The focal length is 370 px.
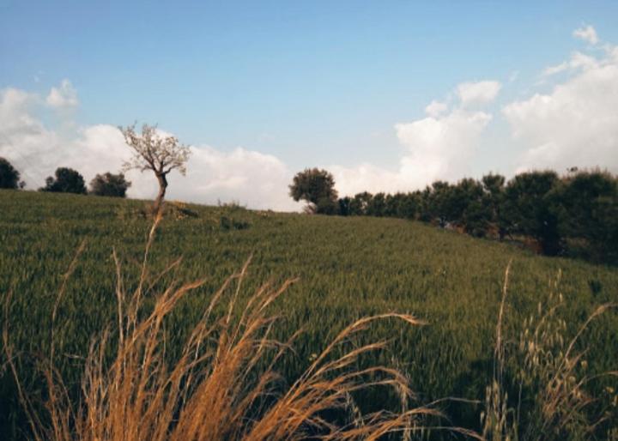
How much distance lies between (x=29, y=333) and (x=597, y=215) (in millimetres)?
23188

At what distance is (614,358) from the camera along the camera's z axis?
169 inches

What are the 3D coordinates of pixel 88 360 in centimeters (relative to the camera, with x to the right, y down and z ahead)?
(-121, 77, 201)

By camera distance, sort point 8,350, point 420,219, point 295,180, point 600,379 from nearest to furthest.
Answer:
point 8,350 → point 600,379 → point 420,219 → point 295,180

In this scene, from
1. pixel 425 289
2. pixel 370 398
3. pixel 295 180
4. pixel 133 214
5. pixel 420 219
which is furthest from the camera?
pixel 295 180

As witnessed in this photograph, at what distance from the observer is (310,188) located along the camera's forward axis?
239 ft

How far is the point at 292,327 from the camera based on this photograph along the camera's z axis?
13.7 ft

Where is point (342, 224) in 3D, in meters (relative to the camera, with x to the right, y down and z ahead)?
(2.38, 0.28, 26.41)

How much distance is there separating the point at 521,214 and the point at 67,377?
2799 cm

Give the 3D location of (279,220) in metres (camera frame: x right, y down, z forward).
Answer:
(-1.75, 0.03, 21.66)

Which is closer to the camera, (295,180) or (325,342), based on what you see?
(325,342)

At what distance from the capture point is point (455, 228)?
122 ft

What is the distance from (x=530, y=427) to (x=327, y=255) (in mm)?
9105

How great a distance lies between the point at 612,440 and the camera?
2.64m

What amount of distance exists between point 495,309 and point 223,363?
571 centimetres

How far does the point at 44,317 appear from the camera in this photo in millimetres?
3906

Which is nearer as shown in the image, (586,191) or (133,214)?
(133,214)

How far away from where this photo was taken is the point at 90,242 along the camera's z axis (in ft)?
30.7

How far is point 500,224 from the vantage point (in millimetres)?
28250

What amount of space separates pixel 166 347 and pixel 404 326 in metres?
2.86

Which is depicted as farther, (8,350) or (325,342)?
(325,342)

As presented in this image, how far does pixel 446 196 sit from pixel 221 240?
29796 mm

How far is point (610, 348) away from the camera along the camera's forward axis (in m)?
4.55
